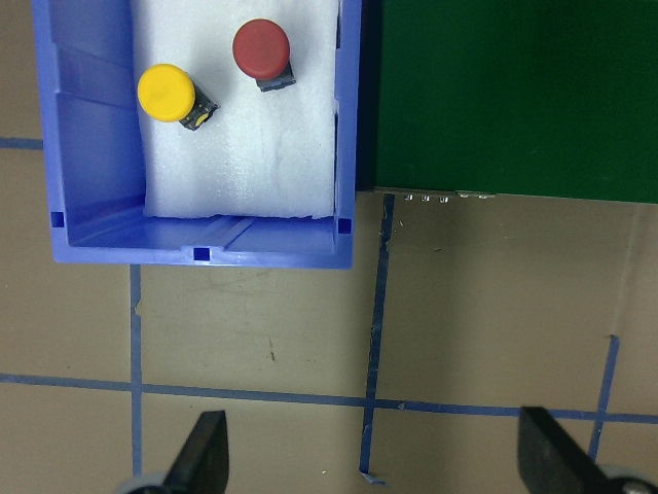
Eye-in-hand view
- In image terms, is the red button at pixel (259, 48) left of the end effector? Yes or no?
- Yes
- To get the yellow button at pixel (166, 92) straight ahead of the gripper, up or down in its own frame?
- Go up.
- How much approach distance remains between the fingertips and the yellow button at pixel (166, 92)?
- 18.1 cm or so.
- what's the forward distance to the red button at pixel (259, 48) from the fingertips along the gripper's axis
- 17.9 cm forward.
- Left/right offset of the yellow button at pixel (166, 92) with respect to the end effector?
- Maybe 12.7 cm to the left.
